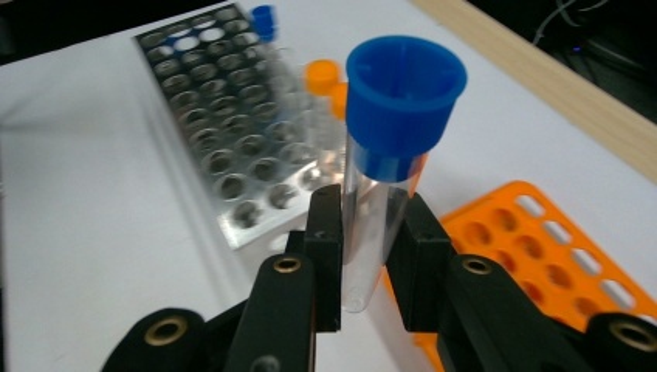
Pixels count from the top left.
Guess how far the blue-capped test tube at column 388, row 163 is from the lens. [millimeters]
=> ~55 millimeters
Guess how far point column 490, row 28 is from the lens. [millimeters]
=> ~457 millimeters
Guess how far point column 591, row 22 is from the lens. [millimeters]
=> ~1374 millimeters
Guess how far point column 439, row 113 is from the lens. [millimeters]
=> ~47 millimeters
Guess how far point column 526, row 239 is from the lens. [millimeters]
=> ~216 millimeters
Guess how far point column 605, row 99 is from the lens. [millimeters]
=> ~377 millimeters
